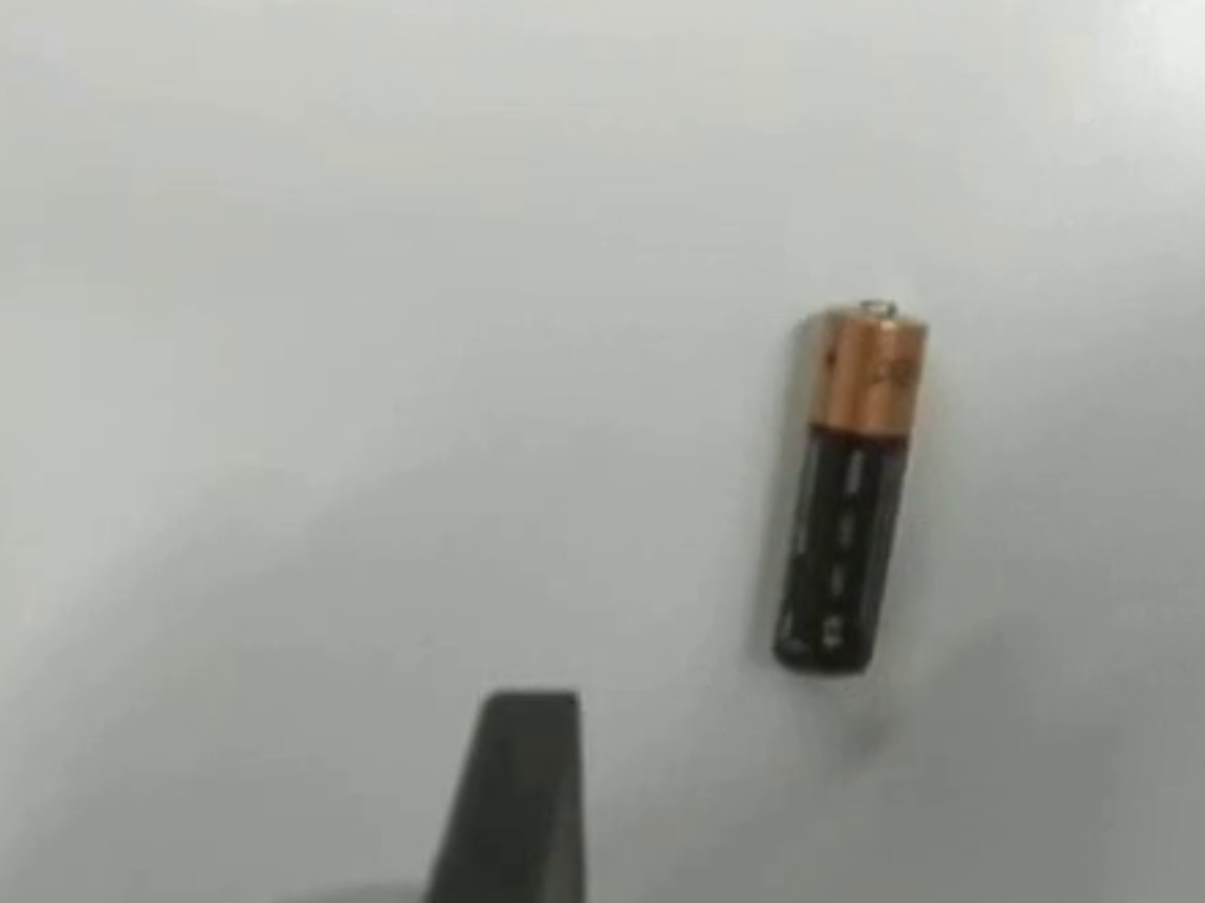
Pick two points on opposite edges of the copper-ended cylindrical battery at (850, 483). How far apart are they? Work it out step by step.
Real span ≈ 4.9 cm
Endpoints: (822, 672), (879, 300)
Span in the image = sqrt((879 - 822)^2 + (672 - 300)^2) = 376 px
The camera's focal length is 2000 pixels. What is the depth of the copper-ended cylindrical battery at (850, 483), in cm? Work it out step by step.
Distance = focal length * real span / span in the image = 2000 * 4.9 / 376 = 26.1 cm
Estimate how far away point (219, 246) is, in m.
0.267
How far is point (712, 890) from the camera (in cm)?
28.8
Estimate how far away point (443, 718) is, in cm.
28.3
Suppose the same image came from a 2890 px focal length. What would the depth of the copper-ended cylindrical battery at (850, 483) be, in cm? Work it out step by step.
Distance = focal length * real span / span in the image = 2890 * 4.9 / 376 = 37.7 cm
